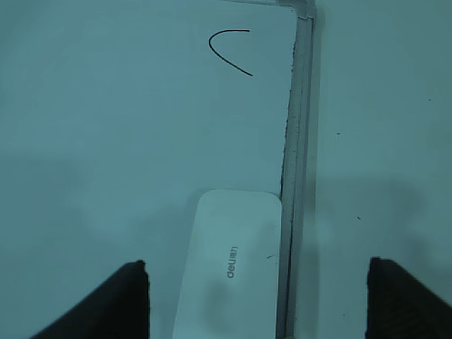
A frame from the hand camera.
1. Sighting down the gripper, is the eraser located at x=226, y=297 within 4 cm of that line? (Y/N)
N
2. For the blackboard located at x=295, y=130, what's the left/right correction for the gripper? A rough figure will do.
Right by 4 cm
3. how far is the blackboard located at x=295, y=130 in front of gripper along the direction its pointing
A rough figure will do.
29 cm
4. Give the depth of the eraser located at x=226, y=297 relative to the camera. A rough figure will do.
27 cm
